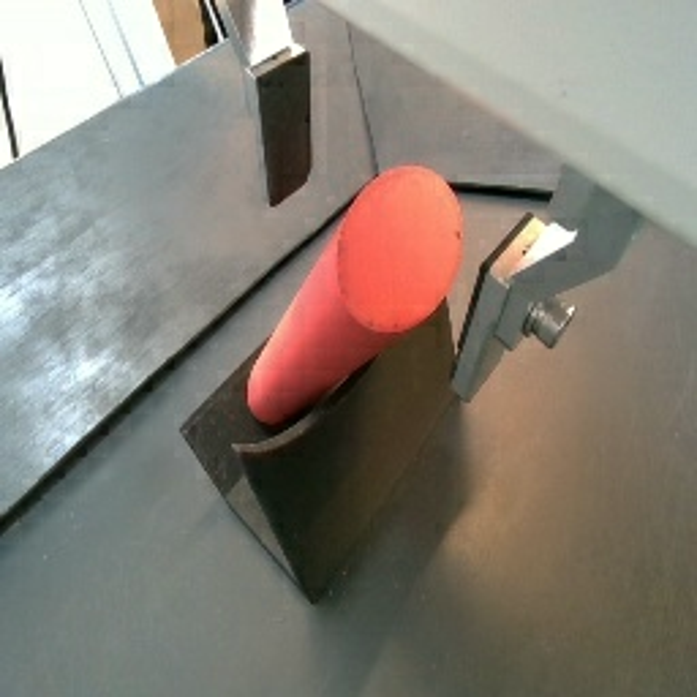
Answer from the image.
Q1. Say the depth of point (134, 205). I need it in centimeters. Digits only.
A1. 39.0

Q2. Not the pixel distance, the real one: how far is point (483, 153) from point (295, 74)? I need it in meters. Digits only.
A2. 0.279

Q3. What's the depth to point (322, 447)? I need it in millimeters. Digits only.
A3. 176

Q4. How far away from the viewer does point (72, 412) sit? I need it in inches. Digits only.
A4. 12.9

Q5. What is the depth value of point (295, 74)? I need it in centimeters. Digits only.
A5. 14.8

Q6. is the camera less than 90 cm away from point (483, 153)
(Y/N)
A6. Y

